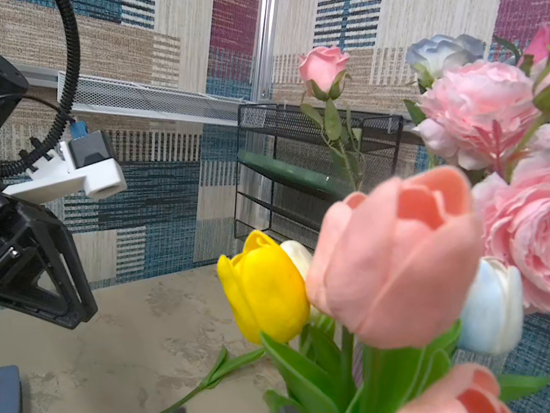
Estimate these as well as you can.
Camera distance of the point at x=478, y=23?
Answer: Approx. 24.7 inches.
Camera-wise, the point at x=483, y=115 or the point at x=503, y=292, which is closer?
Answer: The point at x=503, y=292.
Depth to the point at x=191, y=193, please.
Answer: Approx. 36.0 inches.
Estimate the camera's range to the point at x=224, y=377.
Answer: Approx. 21.7 inches.
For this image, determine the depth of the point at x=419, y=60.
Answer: Approx. 20.0 inches.
